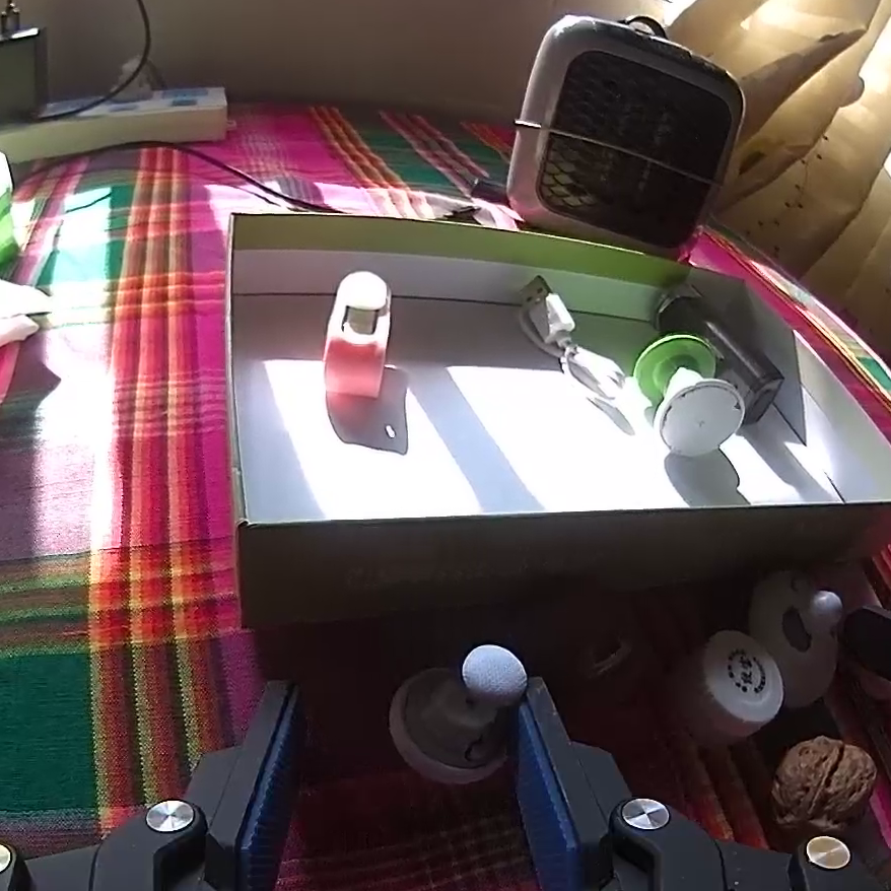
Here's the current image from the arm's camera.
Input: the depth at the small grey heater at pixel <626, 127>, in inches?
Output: Depth: 10.3 inches.
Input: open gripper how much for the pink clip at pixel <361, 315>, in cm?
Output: The pink clip at pixel <361, 315>: about 1.8 centimeters.
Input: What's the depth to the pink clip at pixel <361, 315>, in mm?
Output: I'd say 190 millimeters.
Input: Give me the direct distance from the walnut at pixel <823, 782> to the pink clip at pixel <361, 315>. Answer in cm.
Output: It's about 18.6 centimeters.
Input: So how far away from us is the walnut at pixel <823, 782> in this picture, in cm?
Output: The depth is 11.3 centimeters.
